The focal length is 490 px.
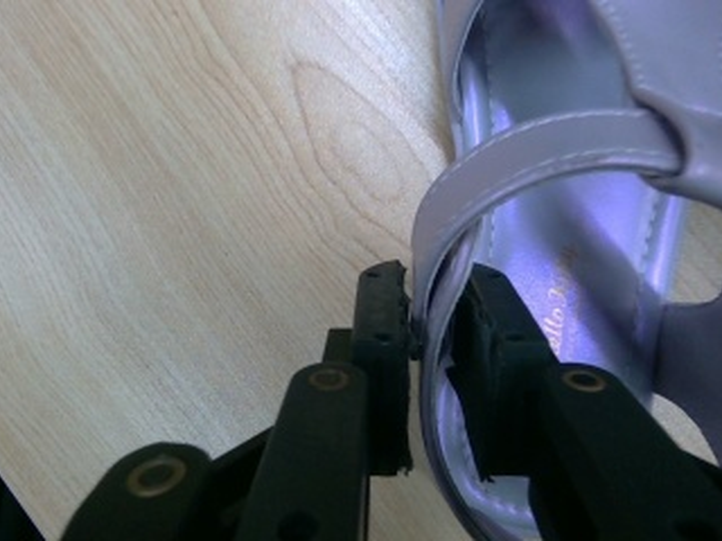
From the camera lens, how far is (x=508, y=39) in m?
0.11

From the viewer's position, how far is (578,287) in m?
0.11

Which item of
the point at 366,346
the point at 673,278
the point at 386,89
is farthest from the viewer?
the point at 386,89

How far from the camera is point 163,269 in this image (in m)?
0.14

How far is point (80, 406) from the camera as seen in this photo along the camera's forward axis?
137 mm

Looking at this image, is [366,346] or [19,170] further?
[19,170]

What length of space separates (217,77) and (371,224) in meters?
0.06

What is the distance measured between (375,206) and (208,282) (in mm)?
50

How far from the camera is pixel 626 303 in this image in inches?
4.33

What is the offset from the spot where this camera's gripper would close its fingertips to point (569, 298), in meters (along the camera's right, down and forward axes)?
(0.034, 0.000, 0.001)

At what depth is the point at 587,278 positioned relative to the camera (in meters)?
0.11

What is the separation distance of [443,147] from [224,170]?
5.9cm

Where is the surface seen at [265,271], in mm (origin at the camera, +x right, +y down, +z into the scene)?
(-26, 0, 133)

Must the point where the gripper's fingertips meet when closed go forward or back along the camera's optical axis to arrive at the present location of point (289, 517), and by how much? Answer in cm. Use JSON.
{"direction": "back", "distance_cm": 6.4}

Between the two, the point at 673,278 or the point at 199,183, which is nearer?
the point at 673,278

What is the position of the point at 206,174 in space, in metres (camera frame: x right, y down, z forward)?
(-0.042, -0.026, 0.135)

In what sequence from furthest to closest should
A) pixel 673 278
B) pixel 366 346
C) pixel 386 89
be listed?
1. pixel 386 89
2. pixel 673 278
3. pixel 366 346

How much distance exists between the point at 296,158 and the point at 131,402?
8.0 cm

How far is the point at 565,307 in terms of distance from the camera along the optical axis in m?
0.11

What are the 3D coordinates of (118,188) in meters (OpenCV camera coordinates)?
(-0.066, -0.022, 0.137)

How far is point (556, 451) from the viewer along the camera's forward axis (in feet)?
0.20

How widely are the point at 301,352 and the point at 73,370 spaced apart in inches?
2.47

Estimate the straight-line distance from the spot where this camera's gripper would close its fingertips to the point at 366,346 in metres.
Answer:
0.04

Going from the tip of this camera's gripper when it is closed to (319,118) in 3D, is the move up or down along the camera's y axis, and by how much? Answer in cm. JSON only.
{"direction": "up", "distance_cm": 4.7}

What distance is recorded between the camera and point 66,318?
0.451 ft

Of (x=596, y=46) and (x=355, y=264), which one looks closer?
(x=596, y=46)
